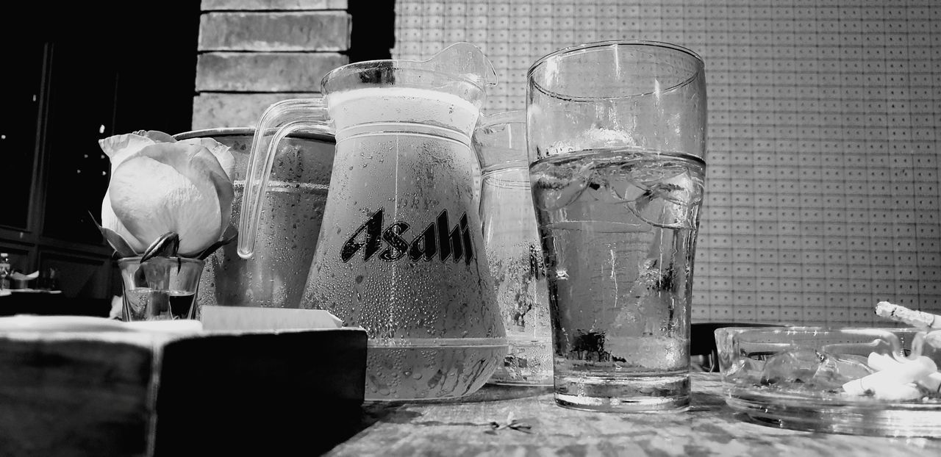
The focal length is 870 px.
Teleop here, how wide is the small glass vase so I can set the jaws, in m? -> 0.040 meters.
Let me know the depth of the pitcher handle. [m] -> 0.492 meters.
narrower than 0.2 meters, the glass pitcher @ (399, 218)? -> Yes.
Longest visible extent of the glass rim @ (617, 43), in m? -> 0.088 meters.
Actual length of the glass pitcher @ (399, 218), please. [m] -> 0.177 meters.
